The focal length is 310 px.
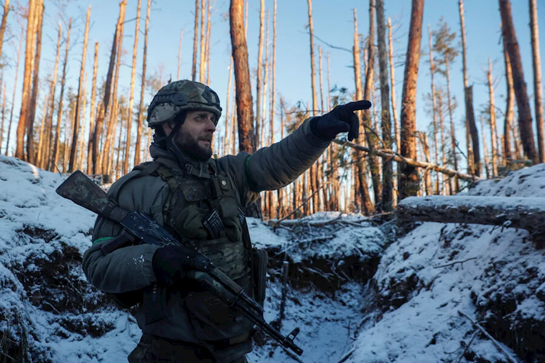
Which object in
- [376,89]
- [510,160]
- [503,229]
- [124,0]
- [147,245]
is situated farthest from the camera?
[376,89]

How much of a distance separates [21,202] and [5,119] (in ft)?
119

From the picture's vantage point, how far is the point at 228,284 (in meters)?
1.65

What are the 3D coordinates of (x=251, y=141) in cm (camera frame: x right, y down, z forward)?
(-45, -85, 670)

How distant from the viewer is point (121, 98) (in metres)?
27.9

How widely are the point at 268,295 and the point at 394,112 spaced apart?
14.5 metres

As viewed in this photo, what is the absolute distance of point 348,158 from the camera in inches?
272

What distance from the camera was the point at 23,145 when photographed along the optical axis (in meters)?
9.72

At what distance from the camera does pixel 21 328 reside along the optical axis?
253 cm

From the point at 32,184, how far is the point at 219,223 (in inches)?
155

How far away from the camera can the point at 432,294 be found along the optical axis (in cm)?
306

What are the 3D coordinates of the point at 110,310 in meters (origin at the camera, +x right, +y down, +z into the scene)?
(-1.78, 1.41, 3.46)

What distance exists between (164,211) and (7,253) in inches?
87.9

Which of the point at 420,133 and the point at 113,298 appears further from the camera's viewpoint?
the point at 420,133

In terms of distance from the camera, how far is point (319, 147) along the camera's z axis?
76.3 inches

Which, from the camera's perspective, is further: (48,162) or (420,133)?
(48,162)

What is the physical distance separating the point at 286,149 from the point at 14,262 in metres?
2.91

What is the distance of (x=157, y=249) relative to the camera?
1585 mm

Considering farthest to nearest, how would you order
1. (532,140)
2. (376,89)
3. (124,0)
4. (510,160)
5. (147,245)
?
(376,89) → (124,0) → (532,140) → (510,160) → (147,245)

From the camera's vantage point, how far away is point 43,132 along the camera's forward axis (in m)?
23.3

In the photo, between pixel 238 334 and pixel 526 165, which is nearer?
pixel 238 334

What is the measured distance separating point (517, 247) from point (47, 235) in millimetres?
4666

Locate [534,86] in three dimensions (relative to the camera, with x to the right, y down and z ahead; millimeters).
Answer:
(7818, -2837, 9383)
